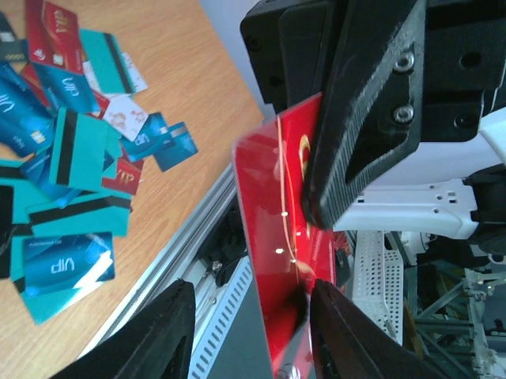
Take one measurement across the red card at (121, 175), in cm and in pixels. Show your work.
Real size ≈ 4.3 cm
Endpoints: (118, 190), (127, 158)
Size in the image = √((127 - 118)² + (190 - 158)²) = 33 px
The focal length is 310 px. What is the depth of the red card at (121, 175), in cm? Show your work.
Distance = focal length × real size / size in the image = 310 × 4.3 / 33 = 40.4 cm
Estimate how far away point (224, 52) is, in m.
0.61
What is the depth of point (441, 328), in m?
2.91
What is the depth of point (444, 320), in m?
2.94
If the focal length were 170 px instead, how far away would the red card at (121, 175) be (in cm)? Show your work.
Distance = focal length × real size / size in the image = 170 × 4.3 / 33 = 22.2 cm
